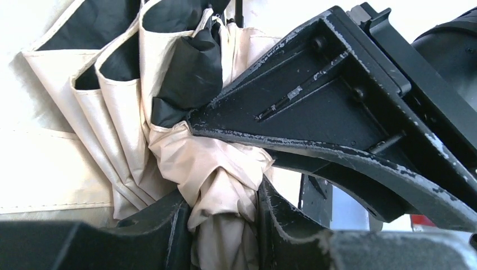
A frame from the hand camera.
Operator: Check whether the umbrella seen at 169,95 sits less than 90 mm away from the jaw tips.
Robot: Yes.
